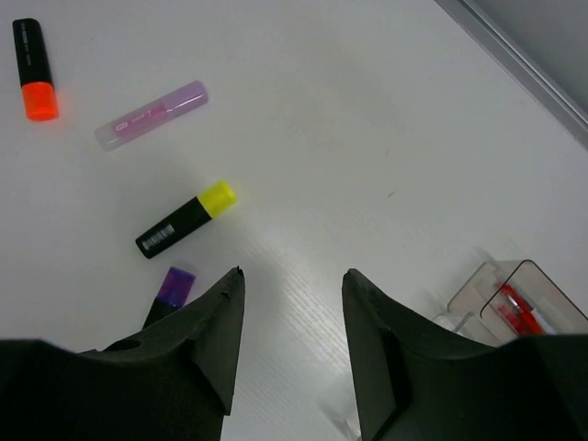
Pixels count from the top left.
Given a maximum fingertip travel of 7 inches, is the orange highlighter seen at (35, 82) out of reach of the gripper?
[A] Yes
[B] No
-> [A] Yes
right or left: which way should the pink highlighter seen at (127, 128) be moved, in this photo, to come into line with the gripper?
[A] right
[B] left
-> [A] right
